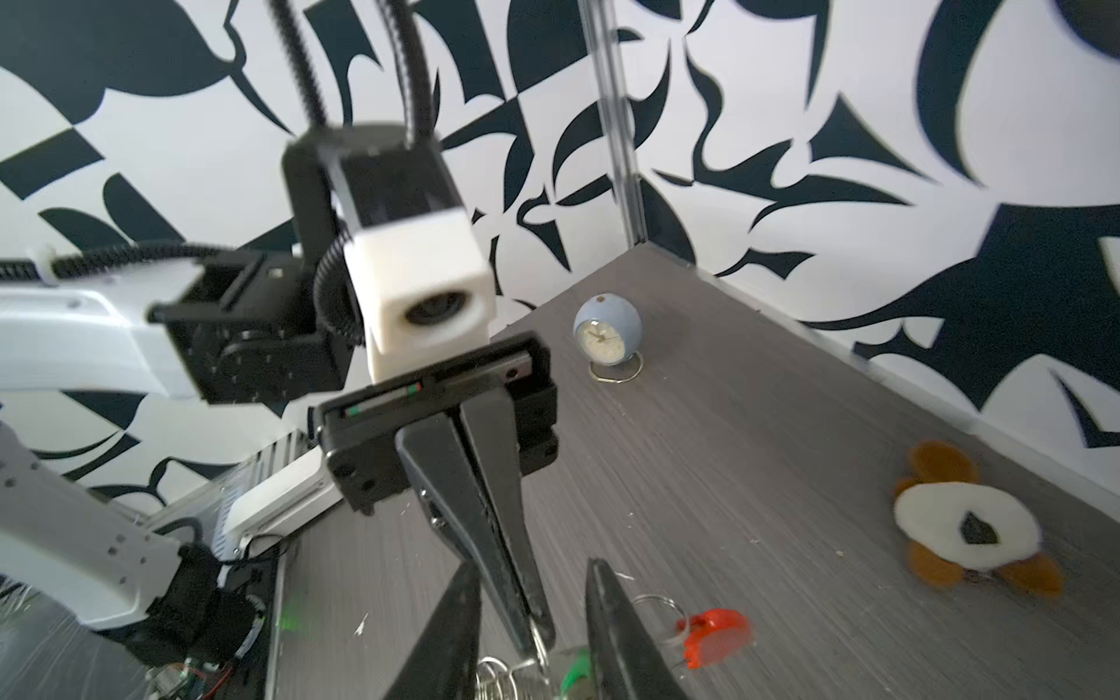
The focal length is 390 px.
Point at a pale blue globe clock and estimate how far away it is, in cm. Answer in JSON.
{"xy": [608, 333], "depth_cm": 49.9}
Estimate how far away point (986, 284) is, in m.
0.332
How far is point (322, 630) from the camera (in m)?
0.448
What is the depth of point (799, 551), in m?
0.342
